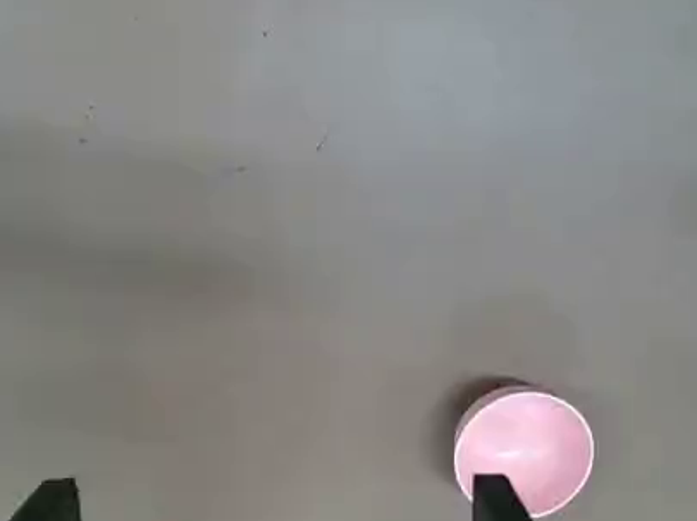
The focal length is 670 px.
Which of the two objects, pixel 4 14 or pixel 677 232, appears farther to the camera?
pixel 677 232

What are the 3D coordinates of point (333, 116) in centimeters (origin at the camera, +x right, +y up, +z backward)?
(-1.3, 12.0, -54.9)

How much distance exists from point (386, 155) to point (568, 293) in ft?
0.668

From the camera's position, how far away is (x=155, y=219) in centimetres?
55.9

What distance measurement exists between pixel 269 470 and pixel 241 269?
193mm

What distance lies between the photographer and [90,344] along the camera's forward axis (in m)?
0.581

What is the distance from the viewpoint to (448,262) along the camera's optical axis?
58.3cm

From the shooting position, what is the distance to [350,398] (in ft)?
1.990

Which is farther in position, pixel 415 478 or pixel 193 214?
pixel 415 478

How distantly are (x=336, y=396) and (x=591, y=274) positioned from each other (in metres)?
0.250

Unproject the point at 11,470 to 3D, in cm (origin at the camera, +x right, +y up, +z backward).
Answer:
(-31.2, -19.4, -60.3)

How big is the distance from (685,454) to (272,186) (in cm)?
46.0

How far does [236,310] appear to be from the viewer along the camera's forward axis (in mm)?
582

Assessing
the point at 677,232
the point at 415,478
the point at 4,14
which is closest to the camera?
the point at 4,14

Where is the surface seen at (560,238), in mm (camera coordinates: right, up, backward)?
(183, 20, -585)

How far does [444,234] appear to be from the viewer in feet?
1.895

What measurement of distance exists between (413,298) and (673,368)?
9.82 inches

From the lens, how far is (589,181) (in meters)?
0.575

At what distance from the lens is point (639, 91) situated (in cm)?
56.0

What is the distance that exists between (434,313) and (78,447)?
0.347 m

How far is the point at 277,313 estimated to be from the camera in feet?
1.918

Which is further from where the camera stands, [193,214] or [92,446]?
[92,446]

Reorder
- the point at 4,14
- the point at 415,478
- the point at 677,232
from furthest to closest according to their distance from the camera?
the point at 415,478, the point at 677,232, the point at 4,14
